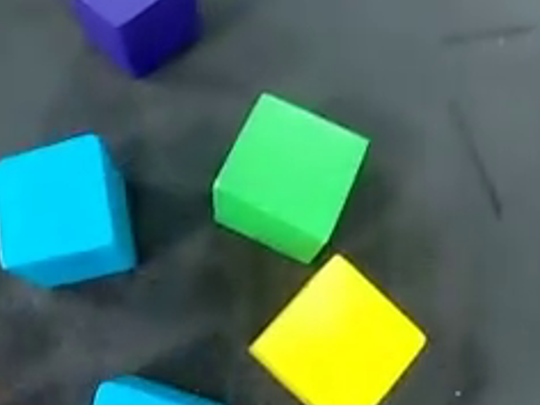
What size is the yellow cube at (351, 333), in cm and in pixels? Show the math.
True span: about 3.0 cm
Endpoints: (295, 395), (386, 295)
Apparent span = sqrt((386 - 295)^2 + (395 - 295)^2) = 135 px
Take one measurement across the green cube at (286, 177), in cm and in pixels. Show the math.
True span: about 3.0 cm
Endpoints: (230, 151), (344, 205)
Apparent span = sqrt((344 - 230)^2 + (205 - 151)^2) = 126 px
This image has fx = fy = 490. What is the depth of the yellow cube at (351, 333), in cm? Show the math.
Distance = focal length * true span / apparent span = 490 * 3.0 / 135 = 10.9 cm
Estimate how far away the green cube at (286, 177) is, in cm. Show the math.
Distance = focal length * true span / apparent span = 490 * 3.0 / 126 = 11.7 cm
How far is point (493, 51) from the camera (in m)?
0.146
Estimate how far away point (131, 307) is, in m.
0.137
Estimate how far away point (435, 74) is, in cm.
14.6
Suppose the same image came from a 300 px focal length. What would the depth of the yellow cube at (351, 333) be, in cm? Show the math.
Distance = focal length * true span / apparent span = 300 * 3.0 / 135 = 6.7 cm
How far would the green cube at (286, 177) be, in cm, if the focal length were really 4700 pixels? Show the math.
Distance = focal length * true span / apparent span = 4700 * 3.0 / 126 = 111.9 cm
